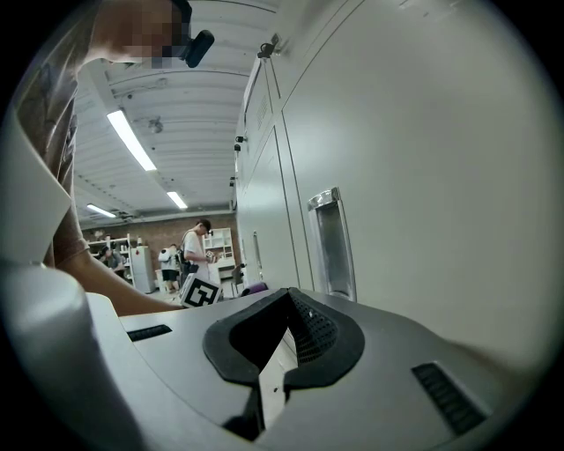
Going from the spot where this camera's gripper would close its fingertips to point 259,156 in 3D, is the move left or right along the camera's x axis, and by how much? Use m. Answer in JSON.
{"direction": "left", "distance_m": 0.054}

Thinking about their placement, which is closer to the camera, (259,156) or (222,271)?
(259,156)

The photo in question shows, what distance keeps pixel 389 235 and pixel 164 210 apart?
16.249 feet

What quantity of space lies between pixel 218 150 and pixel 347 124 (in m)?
2.631

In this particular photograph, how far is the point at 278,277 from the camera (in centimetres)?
23.0

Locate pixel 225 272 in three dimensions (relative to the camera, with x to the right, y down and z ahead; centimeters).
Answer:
(-186.0, 144.7, 365.7)

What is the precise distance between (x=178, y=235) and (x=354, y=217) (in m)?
4.927

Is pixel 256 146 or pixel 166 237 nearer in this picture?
pixel 256 146

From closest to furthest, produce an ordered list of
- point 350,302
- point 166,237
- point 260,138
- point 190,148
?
1. point 350,302
2. point 260,138
3. point 190,148
4. point 166,237

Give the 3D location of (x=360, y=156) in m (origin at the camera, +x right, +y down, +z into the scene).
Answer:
(0.047, -0.044, 0.074)

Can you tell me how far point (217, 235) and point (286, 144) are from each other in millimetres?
4259

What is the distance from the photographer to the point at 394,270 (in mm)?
62

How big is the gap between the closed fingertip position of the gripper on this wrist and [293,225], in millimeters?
78

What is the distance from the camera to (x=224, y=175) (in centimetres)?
287.3

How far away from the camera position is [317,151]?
110 mm

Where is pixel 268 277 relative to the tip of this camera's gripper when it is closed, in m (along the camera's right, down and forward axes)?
(-0.037, 0.070, 0.186)

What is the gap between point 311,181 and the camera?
0.404 ft

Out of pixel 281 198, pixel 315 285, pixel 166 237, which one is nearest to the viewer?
pixel 315 285

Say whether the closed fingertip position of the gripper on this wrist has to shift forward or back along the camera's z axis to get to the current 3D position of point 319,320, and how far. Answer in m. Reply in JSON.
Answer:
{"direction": "back", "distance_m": 0.037}

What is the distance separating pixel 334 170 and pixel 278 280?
0.205m

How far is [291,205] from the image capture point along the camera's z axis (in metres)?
0.163

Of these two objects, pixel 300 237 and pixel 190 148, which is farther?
pixel 190 148

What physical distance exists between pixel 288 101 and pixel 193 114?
202.2 cm

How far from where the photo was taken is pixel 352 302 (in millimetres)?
85

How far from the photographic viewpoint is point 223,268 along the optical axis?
12.046ft

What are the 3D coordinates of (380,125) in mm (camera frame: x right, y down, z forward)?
(54, -57, 57)

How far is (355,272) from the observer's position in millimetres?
87
